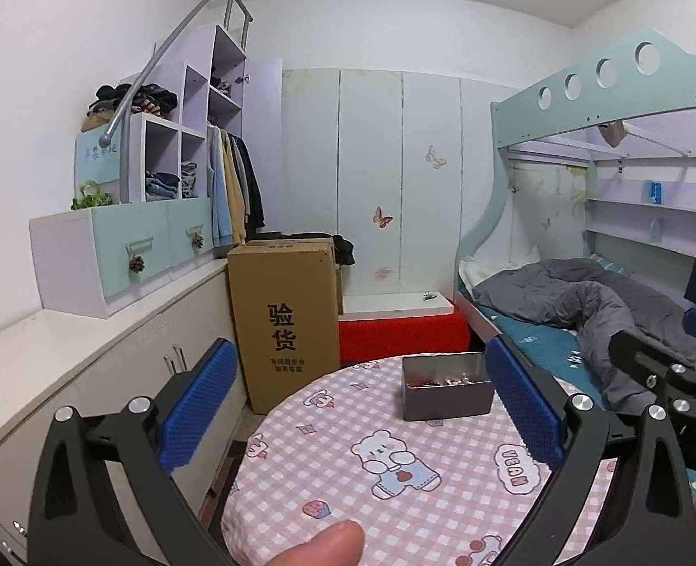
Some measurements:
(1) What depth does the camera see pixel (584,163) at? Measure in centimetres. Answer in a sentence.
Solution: The distance between the lens and pixel (584,163) is 170.2 cm.
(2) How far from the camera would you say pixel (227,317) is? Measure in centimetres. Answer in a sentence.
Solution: The distance from the camera to pixel (227,317) is 125.1 cm.
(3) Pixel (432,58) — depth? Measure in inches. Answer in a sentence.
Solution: The depth of pixel (432,58) is 62.4 in.
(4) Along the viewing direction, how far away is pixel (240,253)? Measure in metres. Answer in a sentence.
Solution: The camera is separated from pixel (240,253) by 1.204 m.
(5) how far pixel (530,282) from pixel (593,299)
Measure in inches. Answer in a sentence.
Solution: The segment joining pixel (530,282) and pixel (593,299) has a length of 21.2 in.
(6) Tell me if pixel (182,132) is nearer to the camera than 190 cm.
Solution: yes
